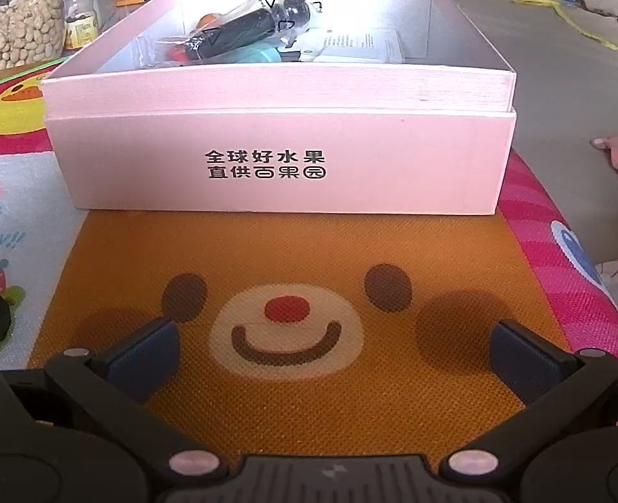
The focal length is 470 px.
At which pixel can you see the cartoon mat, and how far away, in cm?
(302, 323), 16.2 cm

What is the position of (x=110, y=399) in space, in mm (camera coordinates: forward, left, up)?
(71, 33, -25)

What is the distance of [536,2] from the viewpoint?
840mm

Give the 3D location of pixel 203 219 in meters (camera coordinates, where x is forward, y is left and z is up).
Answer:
(0.204, 0.046, 0.014)

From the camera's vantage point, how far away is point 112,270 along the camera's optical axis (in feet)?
0.600

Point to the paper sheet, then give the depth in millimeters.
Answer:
[359,44], 312 millimeters

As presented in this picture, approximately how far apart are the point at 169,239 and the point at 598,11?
1132 mm

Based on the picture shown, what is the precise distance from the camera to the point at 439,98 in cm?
16.4

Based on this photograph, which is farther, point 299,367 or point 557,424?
point 299,367

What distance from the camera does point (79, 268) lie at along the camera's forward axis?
0.184m

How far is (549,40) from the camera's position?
62.1cm

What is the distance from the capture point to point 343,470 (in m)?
0.056

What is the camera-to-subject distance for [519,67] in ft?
1.750

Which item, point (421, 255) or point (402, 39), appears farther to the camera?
point (402, 39)

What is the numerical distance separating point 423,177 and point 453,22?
0.118 m

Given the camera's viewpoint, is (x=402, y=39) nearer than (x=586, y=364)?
No

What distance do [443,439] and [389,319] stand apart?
0.159 ft

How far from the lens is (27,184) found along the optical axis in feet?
0.764

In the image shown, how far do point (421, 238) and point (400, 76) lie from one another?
0.067 metres
